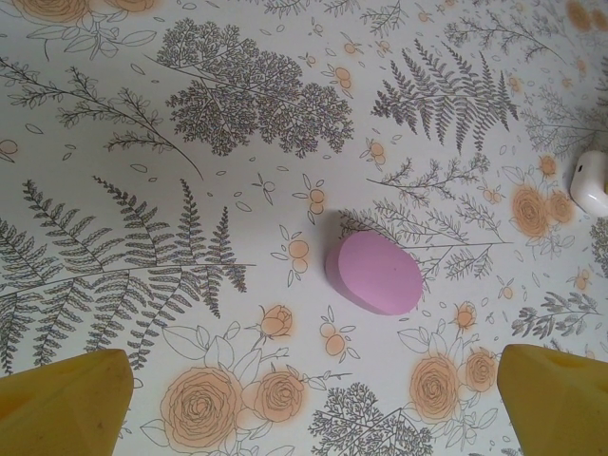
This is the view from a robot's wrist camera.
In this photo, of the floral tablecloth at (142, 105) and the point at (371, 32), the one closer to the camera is the floral tablecloth at (142, 105).
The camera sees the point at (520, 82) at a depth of 34.4 cm.
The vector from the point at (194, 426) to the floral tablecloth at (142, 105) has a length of 17.4 cm.
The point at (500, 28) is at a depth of 35.0 cm.
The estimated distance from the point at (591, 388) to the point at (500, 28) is 38.1 cm.
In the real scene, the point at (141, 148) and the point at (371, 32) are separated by 19.6 cm, point to point.
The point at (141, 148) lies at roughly 20.2 cm from the camera.
